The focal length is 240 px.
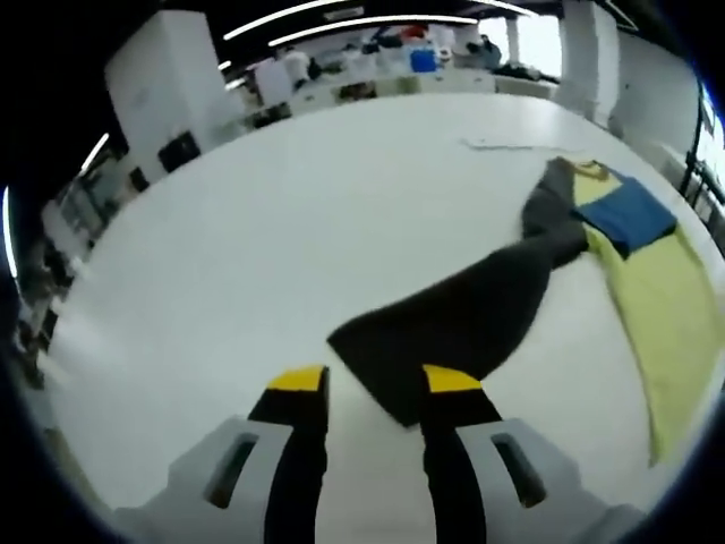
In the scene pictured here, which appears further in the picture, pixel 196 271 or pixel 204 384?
pixel 196 271

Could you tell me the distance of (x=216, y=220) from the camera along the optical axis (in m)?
0.323

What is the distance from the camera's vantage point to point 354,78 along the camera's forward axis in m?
1.634

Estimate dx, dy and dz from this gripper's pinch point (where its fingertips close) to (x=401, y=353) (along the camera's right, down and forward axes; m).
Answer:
(0.022, 0.006, 0.023)

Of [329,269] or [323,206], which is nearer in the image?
[329,269]

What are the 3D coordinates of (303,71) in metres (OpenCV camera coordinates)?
(-1.165, -3.288, 2.979)

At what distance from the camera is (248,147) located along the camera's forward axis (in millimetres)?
604

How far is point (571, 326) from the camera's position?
13.3 cm

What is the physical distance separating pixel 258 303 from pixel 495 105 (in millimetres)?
827

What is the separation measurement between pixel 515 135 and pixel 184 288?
627 mm

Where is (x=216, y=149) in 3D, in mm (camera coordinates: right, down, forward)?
(-659, -498, 782)

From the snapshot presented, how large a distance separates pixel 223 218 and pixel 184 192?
1.235ft

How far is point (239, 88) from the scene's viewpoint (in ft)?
4.855

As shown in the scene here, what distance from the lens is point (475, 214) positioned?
0.231 meters

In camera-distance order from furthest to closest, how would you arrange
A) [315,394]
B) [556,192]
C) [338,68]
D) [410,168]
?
[338,68], [410,168], [556,192], [315,394]

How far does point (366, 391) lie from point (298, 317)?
0.264 feet

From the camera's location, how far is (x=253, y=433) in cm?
5.5

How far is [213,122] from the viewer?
5.802ft

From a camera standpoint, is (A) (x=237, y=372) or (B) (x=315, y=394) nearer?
(B) (x=315, y=394)

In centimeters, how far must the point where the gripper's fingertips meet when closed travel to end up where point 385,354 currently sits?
2.9

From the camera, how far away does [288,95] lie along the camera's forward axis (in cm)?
166.8

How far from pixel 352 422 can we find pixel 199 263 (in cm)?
27.0

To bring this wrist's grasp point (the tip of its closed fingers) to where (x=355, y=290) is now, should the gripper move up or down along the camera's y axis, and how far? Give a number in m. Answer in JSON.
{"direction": "up", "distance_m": 0.031}

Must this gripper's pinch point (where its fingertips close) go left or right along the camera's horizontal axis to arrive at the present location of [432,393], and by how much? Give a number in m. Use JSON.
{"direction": "right", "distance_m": 0.026}

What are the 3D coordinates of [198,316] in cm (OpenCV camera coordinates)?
(-17.9, 5.3, 19.8)

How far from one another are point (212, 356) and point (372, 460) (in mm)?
156

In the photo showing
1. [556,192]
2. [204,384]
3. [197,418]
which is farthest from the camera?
[556,192]
